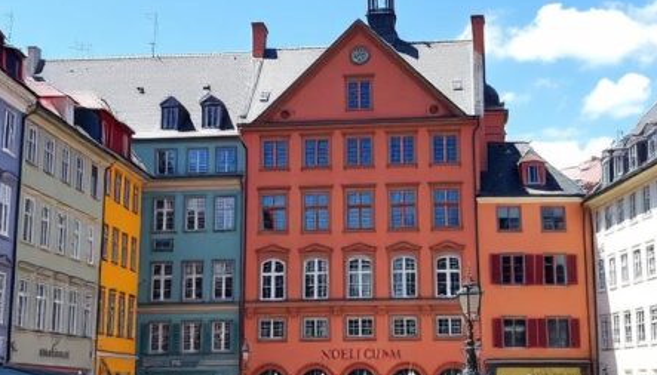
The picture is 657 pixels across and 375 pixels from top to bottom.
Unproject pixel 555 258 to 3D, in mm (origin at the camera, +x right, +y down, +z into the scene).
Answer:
(11337, 3555, 55355)

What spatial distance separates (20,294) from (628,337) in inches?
1110

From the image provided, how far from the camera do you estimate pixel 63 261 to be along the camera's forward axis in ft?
136

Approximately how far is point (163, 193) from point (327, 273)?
964cm

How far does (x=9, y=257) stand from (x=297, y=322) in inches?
852

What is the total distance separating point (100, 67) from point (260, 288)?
711 inches

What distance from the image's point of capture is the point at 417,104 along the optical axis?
187 ft

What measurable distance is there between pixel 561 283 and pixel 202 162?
63.7ft

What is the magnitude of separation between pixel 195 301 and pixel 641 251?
72.3 feet

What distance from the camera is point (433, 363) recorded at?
178 ft

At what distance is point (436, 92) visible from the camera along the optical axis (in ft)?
186

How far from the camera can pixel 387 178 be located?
56.4 meters

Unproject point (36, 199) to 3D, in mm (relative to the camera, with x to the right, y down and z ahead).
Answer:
(-10082, 408, 38675)

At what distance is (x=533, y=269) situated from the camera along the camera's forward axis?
181ft

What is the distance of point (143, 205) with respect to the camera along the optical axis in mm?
57861

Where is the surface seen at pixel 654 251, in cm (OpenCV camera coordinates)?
(1462, 286, 4956)

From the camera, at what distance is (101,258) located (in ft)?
152

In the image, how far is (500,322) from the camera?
54.7m
